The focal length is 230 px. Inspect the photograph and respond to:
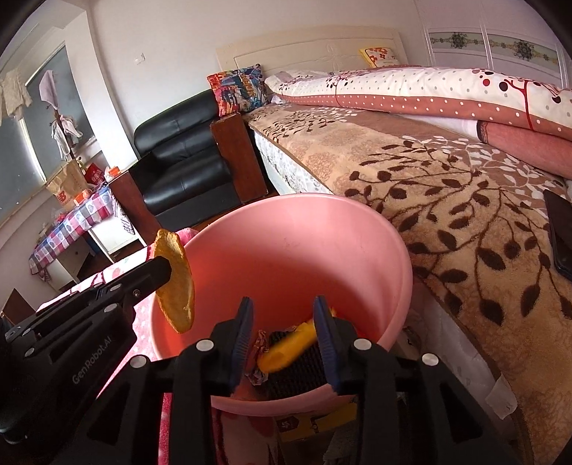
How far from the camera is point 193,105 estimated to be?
1410 mm

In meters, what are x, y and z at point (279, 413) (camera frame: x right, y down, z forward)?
(-0.003, 0.092, 0.089)

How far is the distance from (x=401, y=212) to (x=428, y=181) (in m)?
0.064

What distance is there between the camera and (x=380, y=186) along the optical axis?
27.4 centimetres

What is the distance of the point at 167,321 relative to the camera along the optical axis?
6.72 inches

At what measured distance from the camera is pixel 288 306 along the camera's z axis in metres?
0.323

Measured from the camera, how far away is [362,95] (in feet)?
1.715

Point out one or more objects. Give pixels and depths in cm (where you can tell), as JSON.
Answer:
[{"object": "pink bin", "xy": [309, 239], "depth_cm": 27.6}, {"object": "peel", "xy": [174, 282], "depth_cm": 13.5}, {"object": "black phone", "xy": [566, 236]}]

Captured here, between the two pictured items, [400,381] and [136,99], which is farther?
[136,99]

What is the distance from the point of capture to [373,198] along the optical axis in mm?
270

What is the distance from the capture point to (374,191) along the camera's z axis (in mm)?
274

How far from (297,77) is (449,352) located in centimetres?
147.4

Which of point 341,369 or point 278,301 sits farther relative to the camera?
point 278,301

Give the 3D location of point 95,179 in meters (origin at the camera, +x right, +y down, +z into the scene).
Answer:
(-1.701, -0.509, 1.475)

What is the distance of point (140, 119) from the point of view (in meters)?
1.463

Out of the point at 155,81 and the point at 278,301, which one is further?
the point at 155,81

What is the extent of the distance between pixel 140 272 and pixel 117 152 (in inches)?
79.73

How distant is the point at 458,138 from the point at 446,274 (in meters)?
0.303
